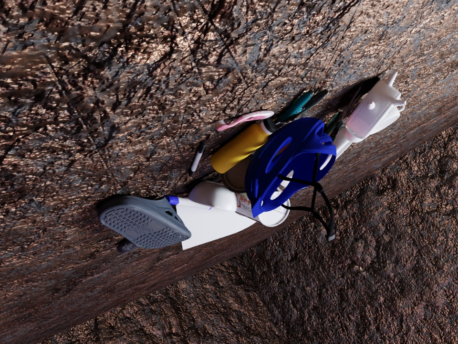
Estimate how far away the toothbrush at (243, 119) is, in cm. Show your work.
Edge pixels: (215, 127), (274, 112)
True span parallel to the image plane ≈ 10.4 cm
Span in the image = √((274 - 215)² + (127 - 112)²) = 61 px
Focal length ≈ 440 px
Depth = focal length · true span / span in the image = 440 · 10.4 / 61 = 75.0 cm
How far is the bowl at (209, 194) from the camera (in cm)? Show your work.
Edge pixels: (190, 192), (236, 205)
True span parallel to the image plane ≈ 11.1 cm
Span in the image = √((236 - 190)² + (205 - 192)²) = 48 px
Depth = focal length · true span / span in the image = 440 · 11.1 / 48 = 101.8 cm
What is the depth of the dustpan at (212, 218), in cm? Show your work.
Edge pixels: (182, 246), (255, 221)
True span parallel to the image plane ≈ 20.7 cm
Span in the image = √((255 - 182)² + (246 - 221)²) = 77 px
Depth = focal length · true span / span in the image = 440 · 20.7 / 77 = 118.3 cm
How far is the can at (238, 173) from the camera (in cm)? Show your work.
Edge pixels: (252, 154), (245, 196)
True span parallel to the image plane ≈ 9.1 cm
Span in the image = √((252 - 245)² + (196 - 154)²) = 43 px
Depth = focal length · true span / span in the image = 440 · 9.1 / 43 = 93.1 cm
